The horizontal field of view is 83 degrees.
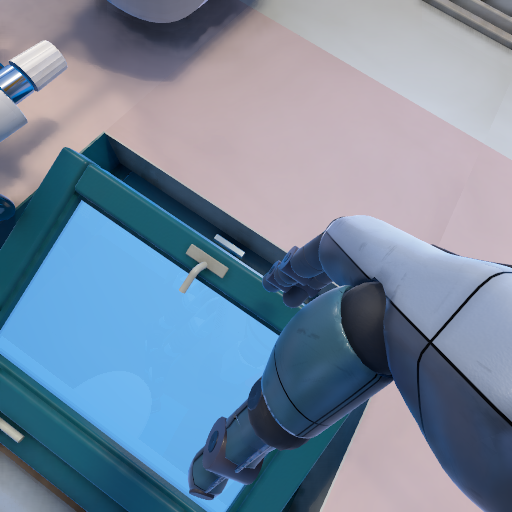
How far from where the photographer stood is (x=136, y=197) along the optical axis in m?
0.341

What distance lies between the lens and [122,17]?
1.692 feet

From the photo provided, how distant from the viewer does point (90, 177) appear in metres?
0.346

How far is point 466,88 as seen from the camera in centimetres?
56.9

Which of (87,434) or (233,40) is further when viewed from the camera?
(233,40)

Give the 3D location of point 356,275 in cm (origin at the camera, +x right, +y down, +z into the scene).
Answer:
(3.7, 0.7, 10.7)

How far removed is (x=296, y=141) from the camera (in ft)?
1.560

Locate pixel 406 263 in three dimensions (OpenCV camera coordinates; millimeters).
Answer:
(47, 2, 90)

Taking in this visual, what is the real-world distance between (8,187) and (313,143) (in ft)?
1.474

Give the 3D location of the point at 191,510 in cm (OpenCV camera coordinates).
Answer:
(-7.6, 30.0, 34.0)

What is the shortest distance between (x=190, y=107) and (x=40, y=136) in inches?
8.82

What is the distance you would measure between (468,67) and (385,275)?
74.5 cm

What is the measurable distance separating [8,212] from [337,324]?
0.397 meters

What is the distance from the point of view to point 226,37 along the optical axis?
532 millimetres

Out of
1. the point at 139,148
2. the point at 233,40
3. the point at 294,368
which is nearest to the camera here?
the point at 294,368

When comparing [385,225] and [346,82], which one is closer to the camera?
[385,225]

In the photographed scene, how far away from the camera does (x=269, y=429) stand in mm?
111

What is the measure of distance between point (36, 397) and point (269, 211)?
0.385 m

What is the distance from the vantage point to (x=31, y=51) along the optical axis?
12.40 inches

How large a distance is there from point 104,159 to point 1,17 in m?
0.302

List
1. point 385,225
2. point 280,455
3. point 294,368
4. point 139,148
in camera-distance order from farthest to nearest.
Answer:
point 139,148, point 280,455, point 385,225, point 294,368

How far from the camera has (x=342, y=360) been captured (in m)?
0.091

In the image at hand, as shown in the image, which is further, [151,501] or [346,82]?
[346,82]
